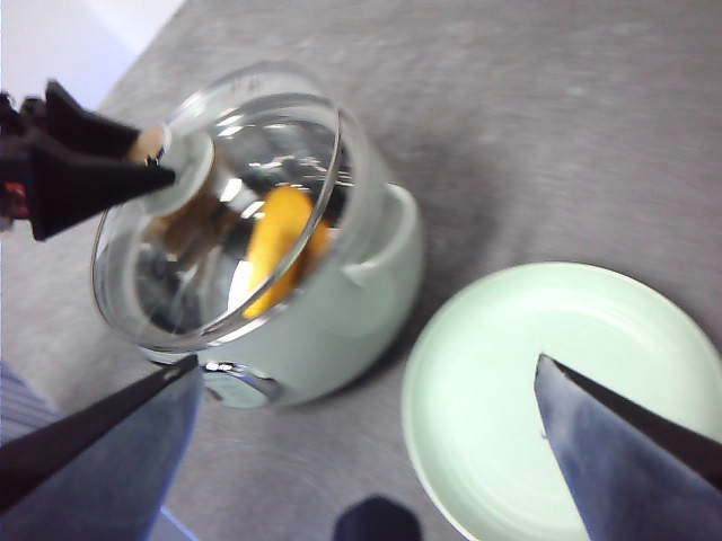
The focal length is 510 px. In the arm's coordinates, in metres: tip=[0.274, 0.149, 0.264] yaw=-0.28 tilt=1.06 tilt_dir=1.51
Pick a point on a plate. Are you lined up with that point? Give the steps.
Plate: at (482, 457)
Spot straight below the gripper: (513, 537)
Gap right in the picture: about -0.012 m
Gap up in the picture: about 0.050 m
Picture right, in the arm's axes = (cos(yaw), sin(yaw)) = (cos(-0.28), sin(-0.28)) = (0.961, -0.276)
Picture up, in the arm's axes = (-sin(yaw), cos(yaw)) = (0.276, 0.961)
Move = gap right * picture right + gap up * picture up = -0.012 * (0.961, -0.276) + 0.050 * (0.276, 0.961) = (0.002, 0.051) m
Goal = tip + move = (0.274, 0.149) + (0.002, 0.051) = (0.276, 0.200) m
Length of the move = sqrt(0.002^2 + 0.051^2) = 0.051 m
Lined up (within 0.02 m)? 0.051 >= 0.02, so no
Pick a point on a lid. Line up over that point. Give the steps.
Lid: at (209, 254)
Spot straight below the gripper: (513, 537)
Gap right in the picture: about -0.226 m
Gap up in the picture: about 0.234 m
Picture right, in the arm's axes = (cos(yaw), sin(yaw)) = (cos(-0.28), sin(-0.28)) = (0.961, -0.276)
Picture up, in the arm's axes = (-sin(yaw), cos(yaw)) = (0.276, 0.961)
Move = gap right * picture right + gap up * picture up = -0.226 * (0.961, -0.276) + 0.234 * (0.276, 0.961) = (-0.153, 0.287) m
Goal = tip + move = (0.274, 0.149) + (-0.153, 0.287) = (0.121, 0.436) m
Length of the move = sqrt((-0.153)^2 + 0.287^2) = 0.325 m
Lined up before moving (within 0.02 m)? 0.325 >= 0.02, so no
